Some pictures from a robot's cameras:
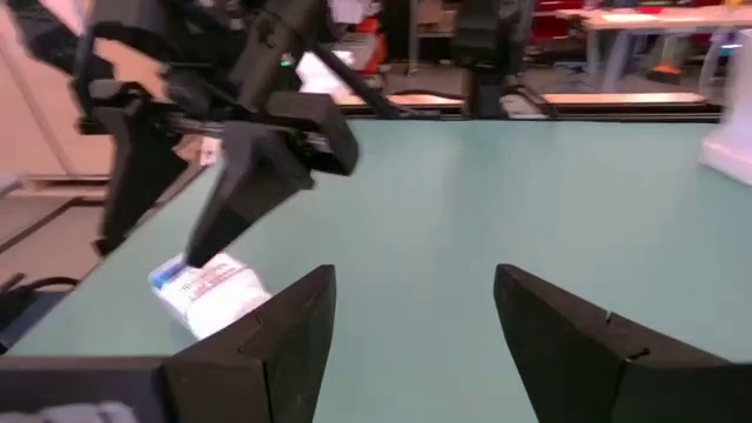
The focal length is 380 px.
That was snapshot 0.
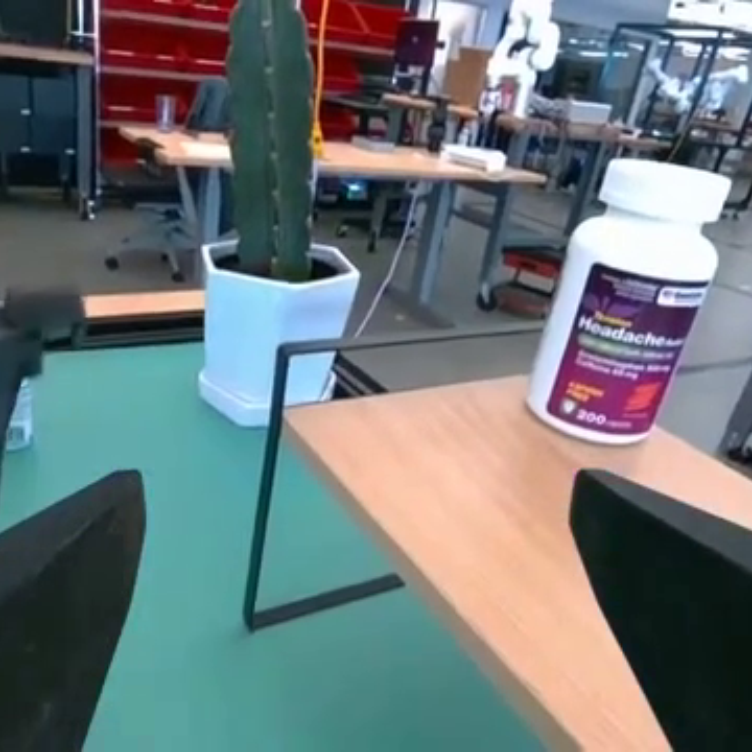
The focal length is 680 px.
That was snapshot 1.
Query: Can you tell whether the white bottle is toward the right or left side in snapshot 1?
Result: right
